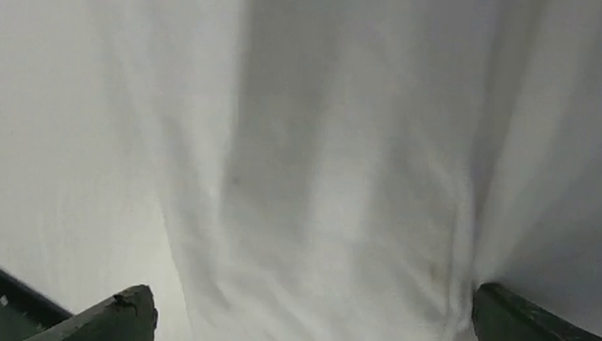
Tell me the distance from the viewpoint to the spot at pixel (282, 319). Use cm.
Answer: 18.6 centimeters
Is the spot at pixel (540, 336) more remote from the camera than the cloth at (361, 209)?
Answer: no
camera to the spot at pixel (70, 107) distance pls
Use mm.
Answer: 199 millimeters
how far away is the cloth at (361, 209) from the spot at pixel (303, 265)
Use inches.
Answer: 1.2 inches
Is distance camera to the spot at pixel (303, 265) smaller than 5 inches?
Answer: no
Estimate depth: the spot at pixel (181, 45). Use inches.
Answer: 6.4 inches
